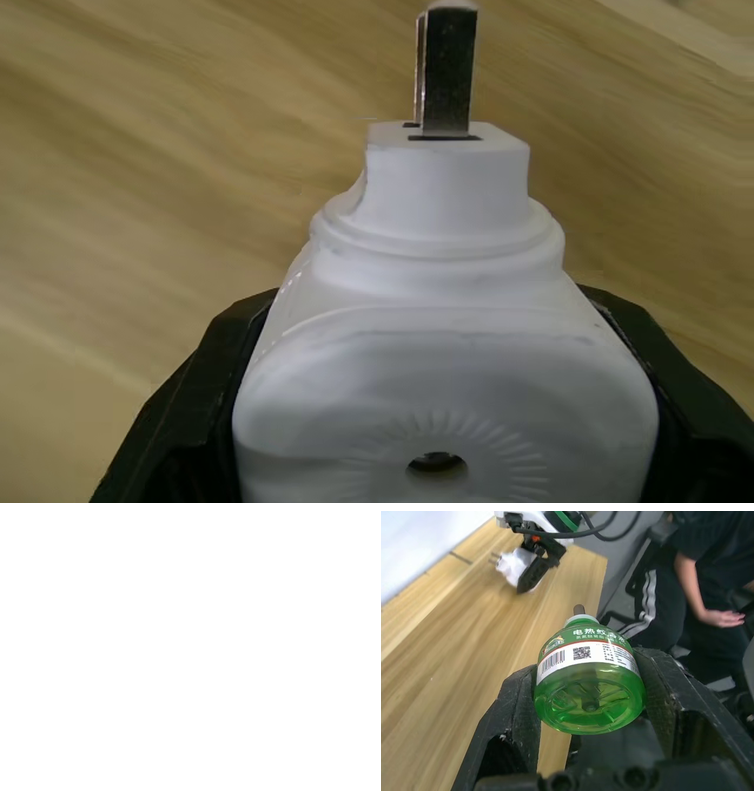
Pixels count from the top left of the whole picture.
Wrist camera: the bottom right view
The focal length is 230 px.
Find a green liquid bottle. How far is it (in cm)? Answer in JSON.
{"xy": [585, 680], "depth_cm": 7.9}
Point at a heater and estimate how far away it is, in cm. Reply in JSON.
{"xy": [510, 564], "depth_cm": 31.9}
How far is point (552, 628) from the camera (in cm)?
33.5
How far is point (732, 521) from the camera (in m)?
0.770
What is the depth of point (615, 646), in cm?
8.7
